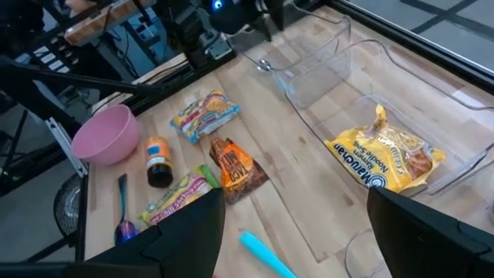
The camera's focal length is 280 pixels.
Question: After giving the photo a quarter turn to the right, is the gripper above or below the yellow noodle packet @ [391, 160]?
Answer: Above

Question: If this photo were flipped vertically, which side would the yellow noodle packet @ [391, 160] be on, right or left?
Answer: Right

Question: Which direction, left or right, do you sweep the orange-brown snack packet @ [244, 176] to get it farther from the gripper, as the camera sees it?
Answer: Left

